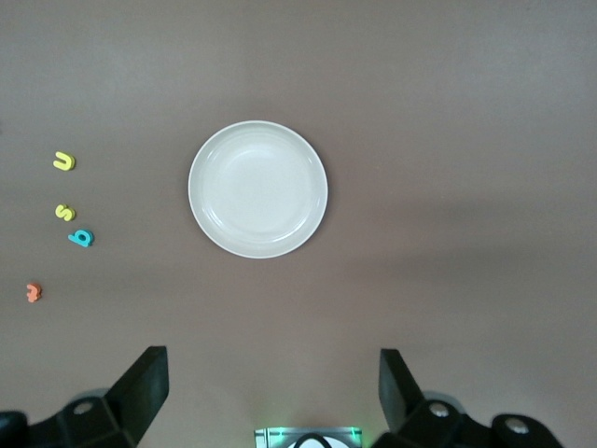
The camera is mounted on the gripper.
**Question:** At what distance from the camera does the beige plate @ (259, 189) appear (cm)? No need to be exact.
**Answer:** The camera is 53 centimeters from the beige plate @ (259, 189).

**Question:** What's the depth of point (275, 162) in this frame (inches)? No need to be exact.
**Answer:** 21 inches, roughly.

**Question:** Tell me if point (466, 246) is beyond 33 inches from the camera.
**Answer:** no

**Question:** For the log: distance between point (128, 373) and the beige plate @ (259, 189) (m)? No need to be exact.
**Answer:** Close to 0.42 meters.

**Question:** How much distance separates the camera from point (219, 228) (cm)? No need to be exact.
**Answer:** 55 centimeters, roughly.

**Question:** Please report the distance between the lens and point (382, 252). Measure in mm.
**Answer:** Its depth is about 565 millimeters.

